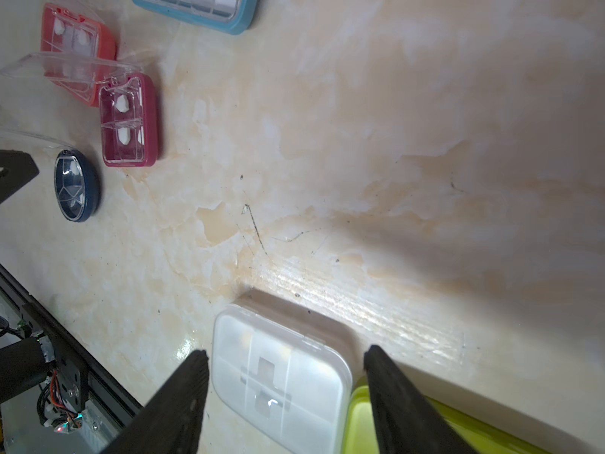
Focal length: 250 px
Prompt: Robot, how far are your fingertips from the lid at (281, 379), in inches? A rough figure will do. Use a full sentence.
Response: From the fingertips, the distance to the lid at (281, 379) comes to 3in.

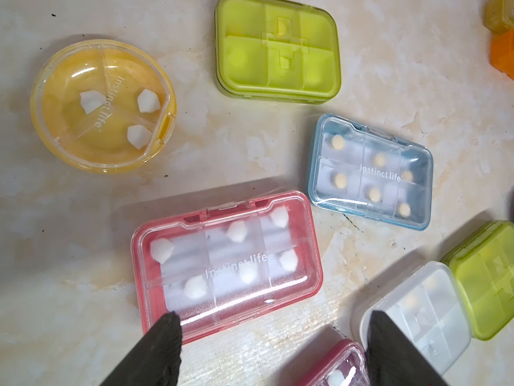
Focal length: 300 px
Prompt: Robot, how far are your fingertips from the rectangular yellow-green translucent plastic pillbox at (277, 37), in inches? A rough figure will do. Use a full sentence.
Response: From the fingertips, the distance to the rectangular yellow-green translucent plastic pillbox at (277, 37) comes to 7in.

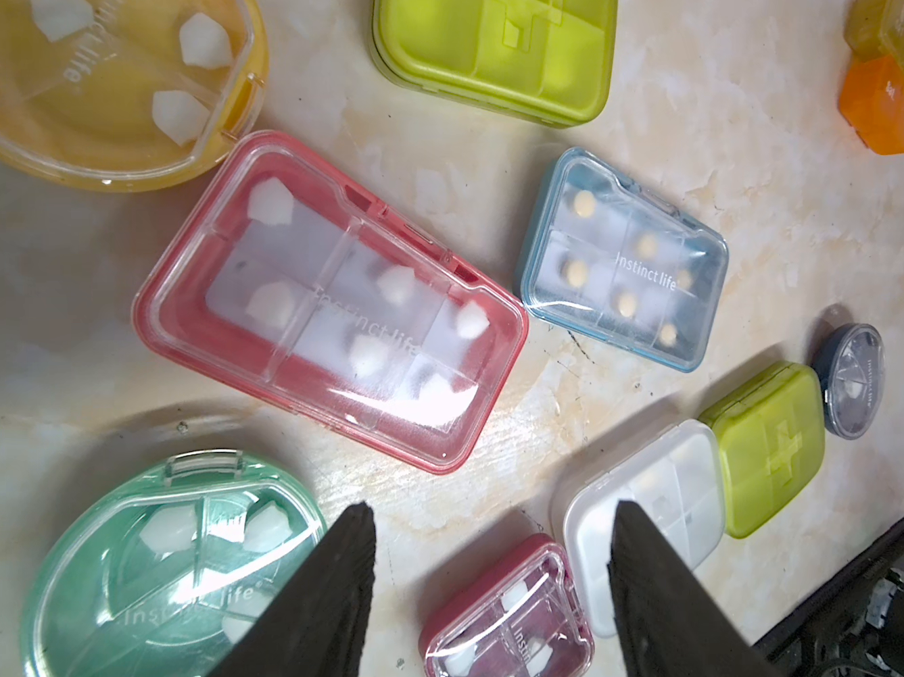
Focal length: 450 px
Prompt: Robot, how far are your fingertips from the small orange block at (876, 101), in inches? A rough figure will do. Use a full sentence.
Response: From the fingertips, the distance to the small orange block at (876, 101) comes to 14in.

